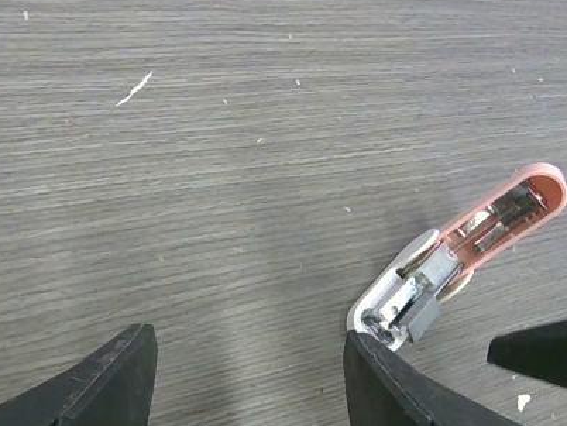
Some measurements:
The gap between the jaw tips and the pink stapler is about 12.1 cm.
